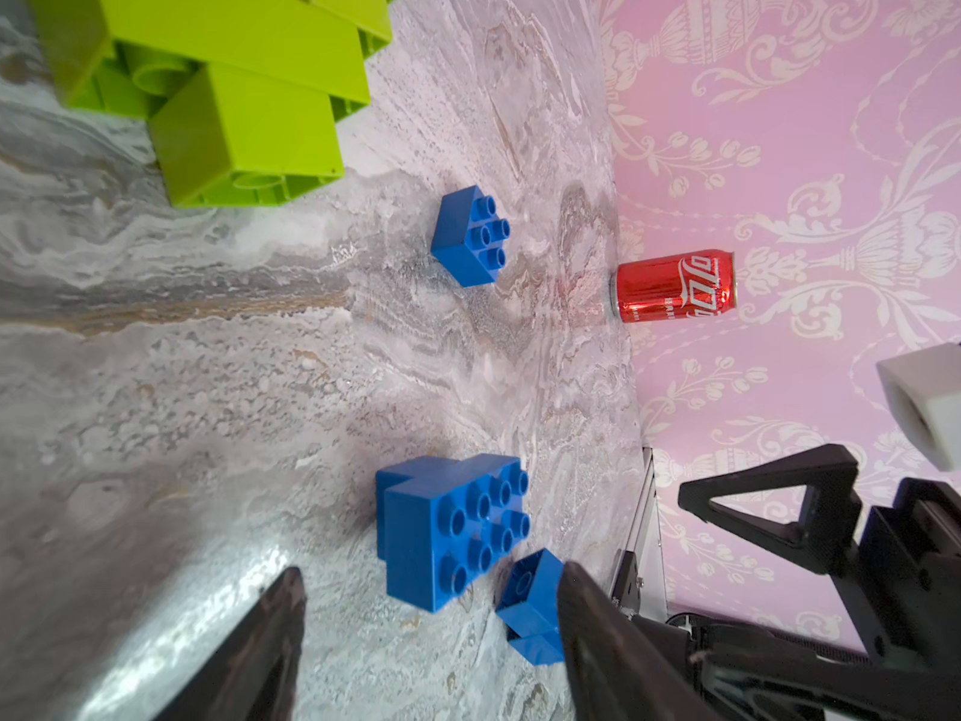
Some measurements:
Question: From this camera angle, which side of the small blue brick at (x=528, y=609) should you search to find the lime-green lego staircase: left or right?
Answer: left

Question: Would pulling the lime-green lego staircase toward the square blue lego brick at (x=471, y=231) mean dragging it to the left in the image?
Answer: no

Question: If the square blue lego brick at (x=471, y=231) were put where the lime-green lego staircase is and the lime-green lego staircase where the square blue lego brick at (x=471, y=231) is, would the lime-green lego staircase be moving toward the camera?
Answer: no

Question: By the rule that equal-sized things look smaller with distance, which of two equal-sized objects at these positions would seem smallest, the lime-green lego staircase or the square blue lego brick at (x=471, y=231)?
Answer: the square blue lego brick

